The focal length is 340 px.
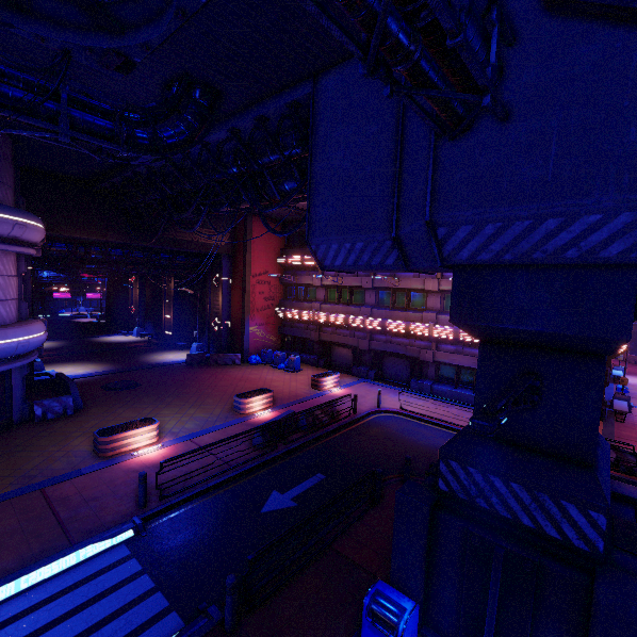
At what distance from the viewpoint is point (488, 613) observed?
18.9 feet

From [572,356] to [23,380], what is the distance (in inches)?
824

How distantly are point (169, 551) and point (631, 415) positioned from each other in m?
25.1

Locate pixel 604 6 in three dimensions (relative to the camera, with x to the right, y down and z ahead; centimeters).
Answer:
(344, -375, 398)

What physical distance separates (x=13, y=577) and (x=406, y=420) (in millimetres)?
15808

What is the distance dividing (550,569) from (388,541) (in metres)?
4.77

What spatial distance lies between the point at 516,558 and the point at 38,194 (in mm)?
26449

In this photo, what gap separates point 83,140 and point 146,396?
15367 mm

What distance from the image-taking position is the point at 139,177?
17835 millimetres

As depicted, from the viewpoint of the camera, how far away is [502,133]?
5162 mm

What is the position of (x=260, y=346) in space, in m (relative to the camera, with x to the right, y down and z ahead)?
(-5.16, 2.52, 30.70)

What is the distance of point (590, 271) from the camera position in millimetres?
5215

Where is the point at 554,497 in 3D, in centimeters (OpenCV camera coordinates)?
(398, 302, 567)

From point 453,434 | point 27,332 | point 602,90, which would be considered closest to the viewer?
point 602,90

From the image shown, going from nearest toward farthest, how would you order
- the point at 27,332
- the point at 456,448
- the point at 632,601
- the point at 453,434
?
the point at 632,601, the point at 456,448, the point at 27,332, the point at 453,434

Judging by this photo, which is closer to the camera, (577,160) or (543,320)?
(577,160)

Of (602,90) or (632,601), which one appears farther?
(632,601)

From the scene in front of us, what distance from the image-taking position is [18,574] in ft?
26.3

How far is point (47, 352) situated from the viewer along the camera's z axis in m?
30.6

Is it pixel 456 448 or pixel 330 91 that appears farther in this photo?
pixel 330 91

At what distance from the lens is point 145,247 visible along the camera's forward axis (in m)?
27.1

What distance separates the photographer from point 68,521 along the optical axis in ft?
32.1

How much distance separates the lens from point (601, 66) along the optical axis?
436 cm
